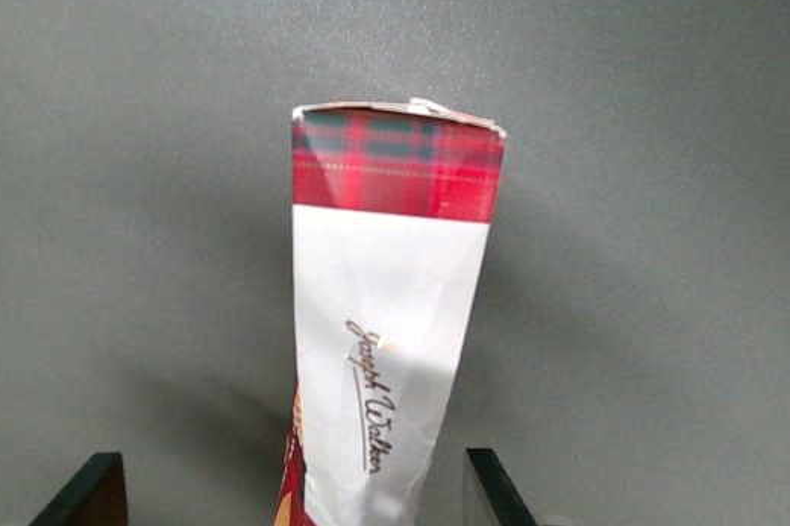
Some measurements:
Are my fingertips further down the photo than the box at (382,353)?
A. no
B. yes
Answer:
B.
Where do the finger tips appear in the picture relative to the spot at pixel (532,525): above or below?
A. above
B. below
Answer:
A.
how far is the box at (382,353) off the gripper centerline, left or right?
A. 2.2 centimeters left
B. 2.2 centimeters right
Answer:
B.
